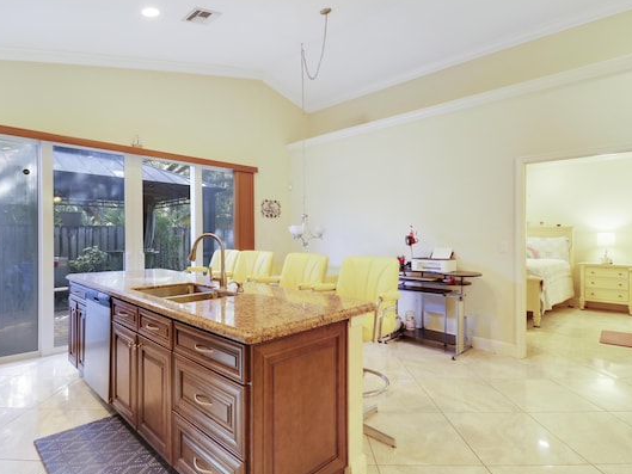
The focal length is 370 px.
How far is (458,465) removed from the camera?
209 cm

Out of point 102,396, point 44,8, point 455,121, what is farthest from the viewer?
point 455,121

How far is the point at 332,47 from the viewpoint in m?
4.71

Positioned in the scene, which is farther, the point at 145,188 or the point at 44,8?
the point at 145,188

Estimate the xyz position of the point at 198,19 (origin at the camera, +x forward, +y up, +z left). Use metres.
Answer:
(3.61, 2.18, 1.18)

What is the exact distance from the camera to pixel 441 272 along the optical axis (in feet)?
13.3

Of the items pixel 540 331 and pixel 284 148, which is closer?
pixel 540 331

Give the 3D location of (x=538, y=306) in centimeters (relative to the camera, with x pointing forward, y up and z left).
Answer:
(525, -95, -303)

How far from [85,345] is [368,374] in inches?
98.3

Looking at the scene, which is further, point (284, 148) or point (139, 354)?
point (284, 148)

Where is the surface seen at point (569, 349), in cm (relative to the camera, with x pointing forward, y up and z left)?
(430, -126, -282)

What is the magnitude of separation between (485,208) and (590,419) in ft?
7.18

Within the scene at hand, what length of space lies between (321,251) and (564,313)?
4.06m

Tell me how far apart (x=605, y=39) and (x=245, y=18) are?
3.57m

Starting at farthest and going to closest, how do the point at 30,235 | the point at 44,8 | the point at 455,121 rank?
the point at 455,121 → the point at 30,235 → the point at 44,8

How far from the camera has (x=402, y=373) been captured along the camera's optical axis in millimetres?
3495

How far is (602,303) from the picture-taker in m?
6.34

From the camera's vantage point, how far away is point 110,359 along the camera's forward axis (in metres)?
2.36

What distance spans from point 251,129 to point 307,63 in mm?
1261

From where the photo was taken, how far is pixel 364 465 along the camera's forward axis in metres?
1.92

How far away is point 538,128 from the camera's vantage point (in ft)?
12.6

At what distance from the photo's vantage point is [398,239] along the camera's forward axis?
488cm

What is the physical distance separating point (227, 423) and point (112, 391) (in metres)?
1.37
